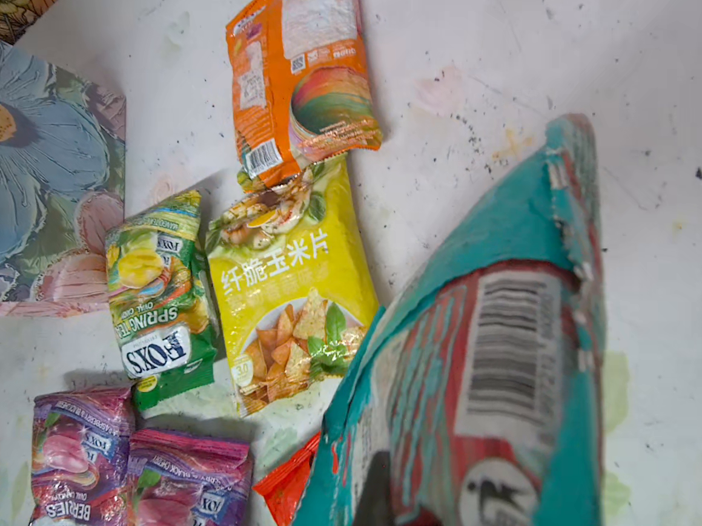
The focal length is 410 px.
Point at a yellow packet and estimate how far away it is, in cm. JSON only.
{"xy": [286, 255], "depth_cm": 27.5}
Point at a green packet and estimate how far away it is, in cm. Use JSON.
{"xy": [165, 318], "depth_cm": 32.4}
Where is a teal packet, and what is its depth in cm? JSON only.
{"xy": [464, 432], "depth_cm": 7.3}
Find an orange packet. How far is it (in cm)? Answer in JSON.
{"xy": [303, 104], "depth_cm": 28.7}
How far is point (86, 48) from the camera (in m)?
0.472
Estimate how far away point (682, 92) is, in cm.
21.8
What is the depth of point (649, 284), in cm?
21.5
